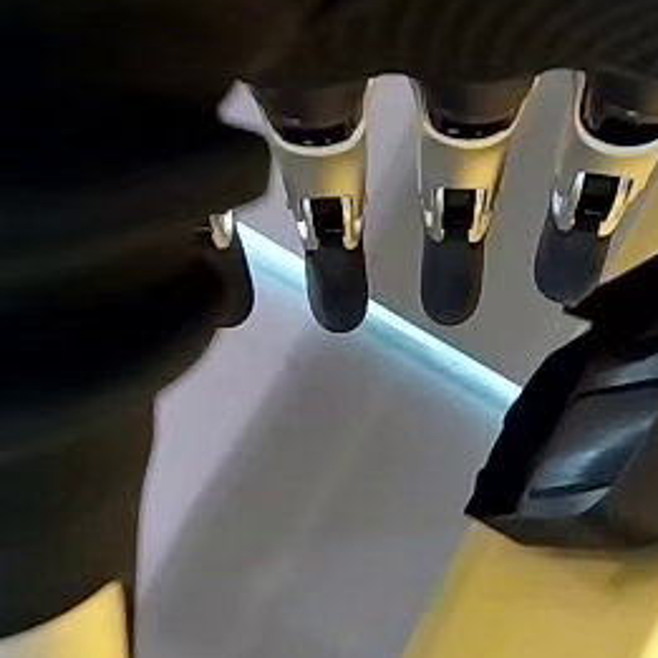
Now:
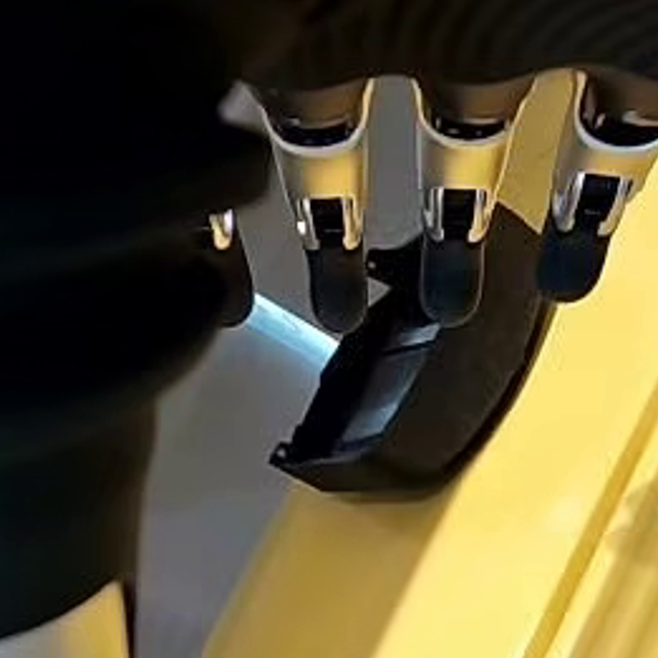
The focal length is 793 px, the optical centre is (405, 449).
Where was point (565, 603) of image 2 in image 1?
out of view
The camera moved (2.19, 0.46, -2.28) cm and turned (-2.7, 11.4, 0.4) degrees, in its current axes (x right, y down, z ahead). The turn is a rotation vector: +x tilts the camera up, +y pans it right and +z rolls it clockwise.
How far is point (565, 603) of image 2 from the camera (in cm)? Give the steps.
In image 1: out of view, so can't triangulate
Estimated depth ≈ 20.2 cm
